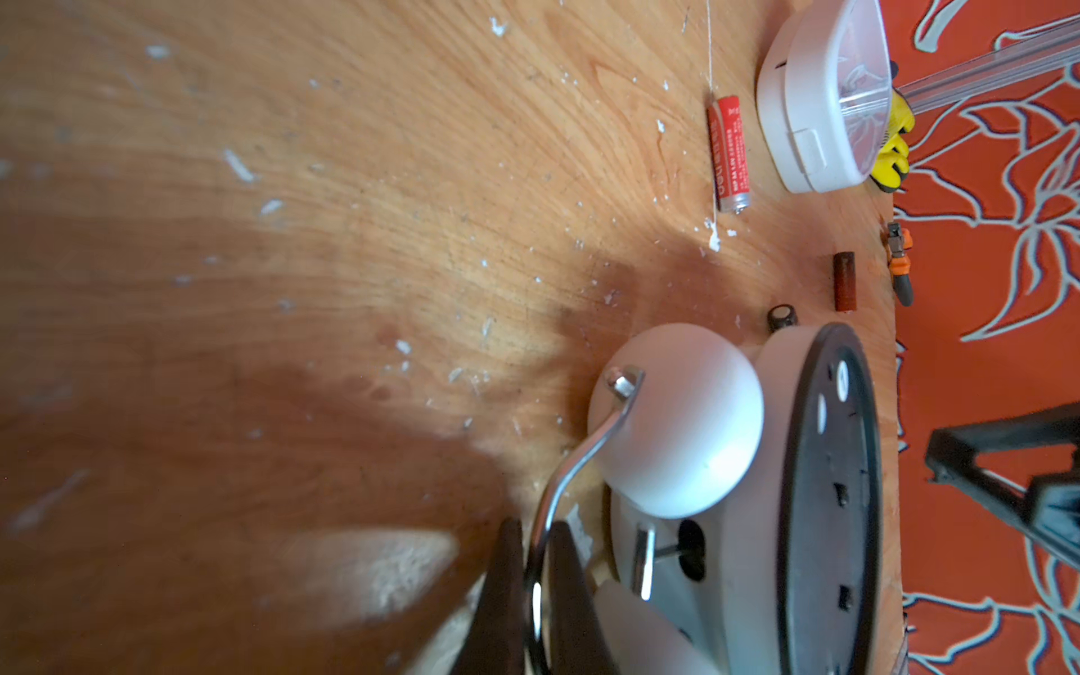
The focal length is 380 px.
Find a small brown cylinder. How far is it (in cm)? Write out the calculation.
Location: (845, 259)
Edges: (843, 252), (846, 312)
Size in pixels = sqrt((846 - 843)**2 + (312 - 252)**2) = 60 px
Actual size ~ 4.8 cm
Distance from the camera = focal length * actual size / size in pixels = 380 * 4.8 / 60 = 30.4 cm
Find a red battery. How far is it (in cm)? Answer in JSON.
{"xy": [725, 118], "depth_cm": 17.5}
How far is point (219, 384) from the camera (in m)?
0.06
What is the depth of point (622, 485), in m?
0.10
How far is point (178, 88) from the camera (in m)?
0.06
